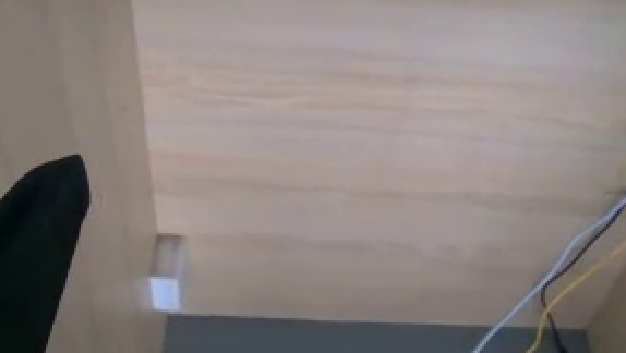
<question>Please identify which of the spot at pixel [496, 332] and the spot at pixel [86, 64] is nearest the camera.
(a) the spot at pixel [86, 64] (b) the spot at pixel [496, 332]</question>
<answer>a</answer>
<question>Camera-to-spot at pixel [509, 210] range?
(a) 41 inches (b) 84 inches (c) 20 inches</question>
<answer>a</answer>
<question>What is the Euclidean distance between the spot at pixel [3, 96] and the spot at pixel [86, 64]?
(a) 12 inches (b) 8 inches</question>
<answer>b</answer>
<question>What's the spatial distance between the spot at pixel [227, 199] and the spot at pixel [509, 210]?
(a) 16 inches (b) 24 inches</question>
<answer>a</answer>
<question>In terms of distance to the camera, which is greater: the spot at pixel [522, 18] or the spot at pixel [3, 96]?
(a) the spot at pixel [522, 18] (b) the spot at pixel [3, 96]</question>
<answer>a</answer>
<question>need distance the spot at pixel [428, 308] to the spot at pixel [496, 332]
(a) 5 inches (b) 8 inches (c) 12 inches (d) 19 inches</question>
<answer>a</answer>
